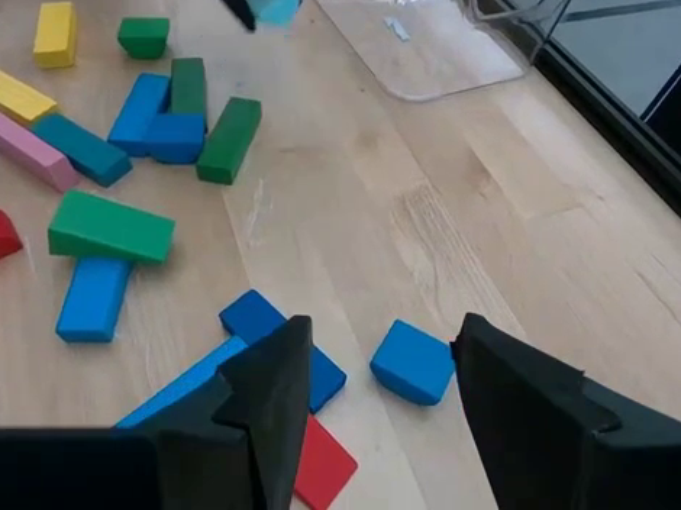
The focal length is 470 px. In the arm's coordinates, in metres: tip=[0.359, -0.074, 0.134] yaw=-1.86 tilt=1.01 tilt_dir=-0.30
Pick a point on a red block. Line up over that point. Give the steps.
Red block: at (320, 464)
Spot straight below the gripper: (361, 473)
Error right in the image: about -0.018 m
Error up in the image: about 0.002 m
Image right, in the arm's axes = (cos(yaw), sin(yaw)) = (cos(-1.86), sin(-1.86)) = (-0.285, -0.958)
Image up, in the arm's axes = (-sin(yaw), cos(yaw)) = (0.958, -0.285)
Move = error right * image right + error up * image up = -0.018 * (-0.285, -0.958) + 0.002 * (0.958, -0.285) = (0.007, 0.017) m
Target = tip + move = (0.359, -0.074) + (0.007, 0.017) = (0.366, -0.057) m
Length of the move = sqrt(0.007^2 + 0.017^2) = 0.018 m
Lined up to begin with (within 0.02 m)? 0.018 < 0.02, so yes
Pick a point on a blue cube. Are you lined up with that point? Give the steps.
Blue cube: at (413, 360)
Spot straight below the gripper: (361, 473)
Error right in the image: about 0.026 m
Error up in the image: about 0.049 m
Image right, in the arm's axes = (cos(yaw), sin(yaw)) = (cos(-1.86), sin(-1.86)) = (-0.285, -0.958)
Image up, in the arm's axes = (-sin(yaw), cos(yaw)) = (0.958, -0.285)
Move = error right * image right + error up * image up = 0.026 * (-0.285, -0.958) + 0.049 * (0.958, -0.285) = (0.040, -0.039) m
Target = tip + move = (0.359, -0.074) + (0.040, -0.039) = (0.399, -0.113) m
Length of the move = sqrt(0.040^2 + (-0.039)^2) = 0.056 m
Lined up (within 0.02 m)? 0.056 >= 0.02, so no
